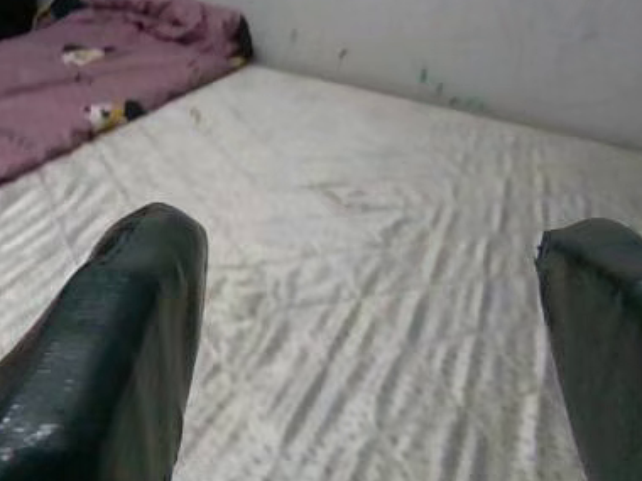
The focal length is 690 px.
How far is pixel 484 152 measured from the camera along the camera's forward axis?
1279 mm

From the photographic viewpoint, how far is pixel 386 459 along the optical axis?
0.60 metres

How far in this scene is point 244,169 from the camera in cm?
107.6

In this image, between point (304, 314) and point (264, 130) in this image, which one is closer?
point (304, 314)

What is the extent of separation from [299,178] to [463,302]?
0.36m

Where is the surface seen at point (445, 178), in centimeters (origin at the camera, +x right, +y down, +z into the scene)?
(20.5, -10.4, 115.1)

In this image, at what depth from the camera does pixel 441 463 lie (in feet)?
1.99

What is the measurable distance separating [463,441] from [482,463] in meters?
0.03

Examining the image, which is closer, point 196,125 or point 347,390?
point 347,390

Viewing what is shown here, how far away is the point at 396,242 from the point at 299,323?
9.32 inches

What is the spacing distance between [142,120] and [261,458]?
2.538 ft

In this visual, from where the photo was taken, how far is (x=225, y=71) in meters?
1.46

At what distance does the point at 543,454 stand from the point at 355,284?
0.958 feet

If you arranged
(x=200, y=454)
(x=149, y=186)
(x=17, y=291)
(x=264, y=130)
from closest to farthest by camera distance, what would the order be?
(x=200, y=454)
(x=17, y=291)
(x=149, y=186)
(x=264, y=130)

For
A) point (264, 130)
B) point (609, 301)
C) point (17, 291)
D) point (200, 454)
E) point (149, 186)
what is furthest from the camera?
point (264, 130)

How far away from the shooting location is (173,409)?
84 millimetres

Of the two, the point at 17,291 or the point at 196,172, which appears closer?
the point at 17,291

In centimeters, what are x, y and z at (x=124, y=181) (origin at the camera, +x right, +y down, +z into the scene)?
(-28.2, -8.5, 99.2)

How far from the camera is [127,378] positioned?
6.4 centimetres

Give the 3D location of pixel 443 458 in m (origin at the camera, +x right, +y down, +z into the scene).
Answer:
(0.106, 0.188, 0.612)

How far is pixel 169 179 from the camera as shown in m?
1.02

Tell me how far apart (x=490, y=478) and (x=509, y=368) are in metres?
0.16

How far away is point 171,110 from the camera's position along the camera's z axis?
4.120 ft
